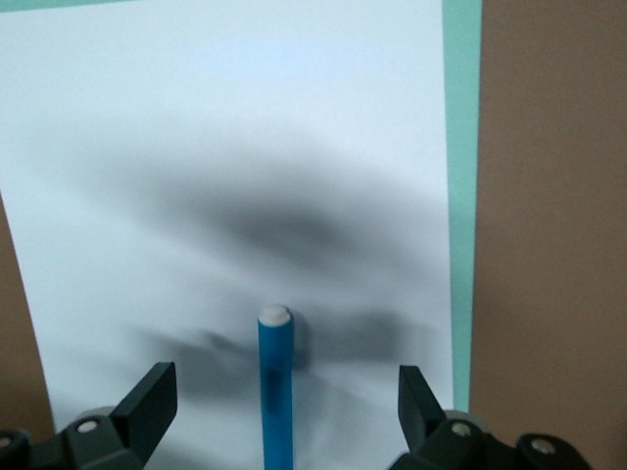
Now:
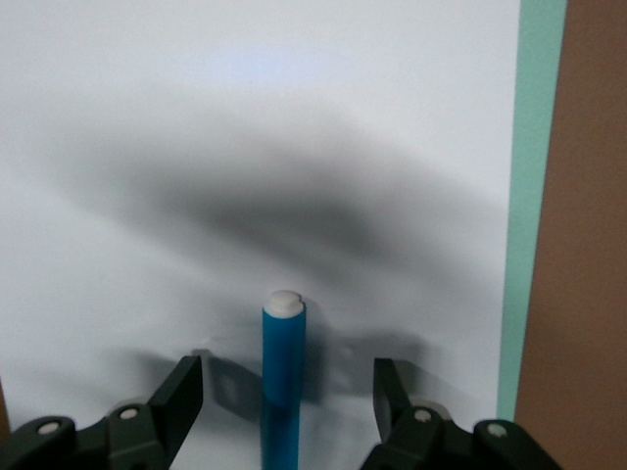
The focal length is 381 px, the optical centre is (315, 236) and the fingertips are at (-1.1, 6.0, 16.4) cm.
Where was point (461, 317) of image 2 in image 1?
[419, 298]
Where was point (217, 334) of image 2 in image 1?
[220, 316]
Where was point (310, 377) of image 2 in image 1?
[298, 352]
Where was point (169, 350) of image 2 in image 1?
[180, 331]
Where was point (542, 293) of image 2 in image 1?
[483, 273]
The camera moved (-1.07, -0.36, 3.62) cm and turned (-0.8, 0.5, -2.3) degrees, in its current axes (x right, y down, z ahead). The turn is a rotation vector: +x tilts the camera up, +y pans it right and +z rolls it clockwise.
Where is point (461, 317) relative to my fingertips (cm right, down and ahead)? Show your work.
Match in image 1: (419, 298)
Lens distortion: small
Without the rotation = (419, 298) rotated by (0.8, -0.5, 2.3) degrees = (413, 296)
Parallax in x = 413 - 461 = -48 px
Pixels from centre = 413 - 315 = 98 px
Depth = (focal length · move right - pixels from centre · move ahead) / parallax = (381 · (-1.07) - 98 · 3.62) / (-48) = (-407.67 - 354.76) / (-48) = -762.43 / (-48) = 15.9 cm
Right of the camera = (x - centre x) · depth / focal length = (461 - 315) · 15.9 / 381 = 6.1 cm
Down from the camera = (y - centre y) · depth / focal length = (317 - 236) · 15.9 / 381 = 3.4 cm
Offset = (right, down, depth) - fingertips = (6.1, 3.4, 15.9) - (-1.1, 6.0, 16.4) = (7.2, -2.6, -0.5) cm
Would the fingertips close on that exact spot? no
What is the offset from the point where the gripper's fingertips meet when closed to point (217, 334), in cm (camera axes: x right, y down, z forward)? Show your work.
Match in image 1: (220, 316)
Lens distortion: small
Without the rotation = (220, 316) rotated by (0.8, -0.5, 2.3) degrees = (214, 307)
Parallax in y = 307 - 334 = -27 px
Pixels from centre = 307 - 236 = 71 px
Depth = (focal length · move down - pixels from centre · move ahead) / parallax = (381 · (-0.36) - 71 · 3.62) / (-27) = (-137.16 - 257.02) / (-27) = -394.18 / (-27) = 14.6 cm
Right of the camera = (x - centre x) · depth / focal length = (217 - 315) · 14.6 / 381 = -3.8 cm
Down from the camera = (y - centre y) · depth / focal length = (334 - 236) · 14.6 / 381 = 3.8 cm
Offset = (right, down, depth) - fingertips = (-3.8, 3.8, 14.6) - (-1.1, 6.0, 16.4) = (-2.7, -2.2, -1.8) cm
Would the fingertips close on that exact spot? no
